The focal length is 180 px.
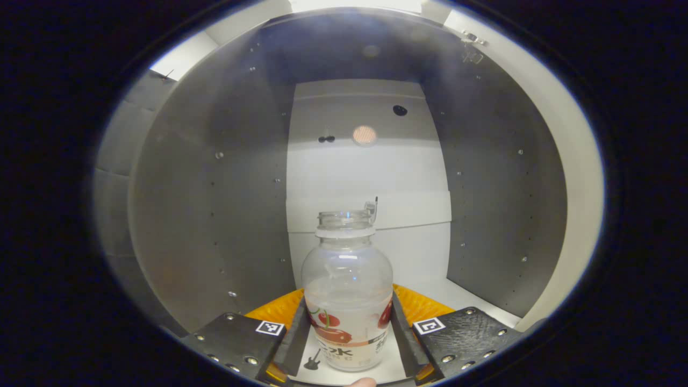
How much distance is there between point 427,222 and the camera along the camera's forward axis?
306 millimetres

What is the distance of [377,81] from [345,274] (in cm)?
46.9

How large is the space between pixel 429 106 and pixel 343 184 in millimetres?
309

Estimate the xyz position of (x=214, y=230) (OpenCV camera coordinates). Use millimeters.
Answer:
(-110, 34, 115)

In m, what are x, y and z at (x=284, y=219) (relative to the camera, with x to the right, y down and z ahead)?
(-0.107, 0.048, 0.298)

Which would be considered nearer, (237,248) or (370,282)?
(370,282)

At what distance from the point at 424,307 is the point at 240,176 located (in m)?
0.21

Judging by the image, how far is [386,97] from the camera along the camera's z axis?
1.109 feet

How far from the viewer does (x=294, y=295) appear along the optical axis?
10.9 centimetres

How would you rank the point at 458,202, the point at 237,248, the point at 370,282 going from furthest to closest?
the point at 458,202 > the point at 237,248 > the point at 370,282

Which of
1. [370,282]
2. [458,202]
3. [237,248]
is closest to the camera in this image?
[370,282]

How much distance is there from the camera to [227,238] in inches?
5.18

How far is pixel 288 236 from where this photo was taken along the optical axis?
307 millimetres

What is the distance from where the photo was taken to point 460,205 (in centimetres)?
27.3

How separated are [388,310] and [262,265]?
0.17 m

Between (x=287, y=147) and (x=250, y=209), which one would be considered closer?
(x=250, y=209)

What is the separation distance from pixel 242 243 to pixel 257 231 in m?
0.04

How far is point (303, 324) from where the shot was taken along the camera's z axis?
0.262 feet

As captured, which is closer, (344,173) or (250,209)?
(250,209)

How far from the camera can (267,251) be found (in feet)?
0.70

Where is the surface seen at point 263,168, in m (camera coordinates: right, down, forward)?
(-0.113, -0.045, 0.222)

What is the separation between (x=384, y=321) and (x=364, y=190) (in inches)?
10.16

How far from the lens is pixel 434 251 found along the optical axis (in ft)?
0.99
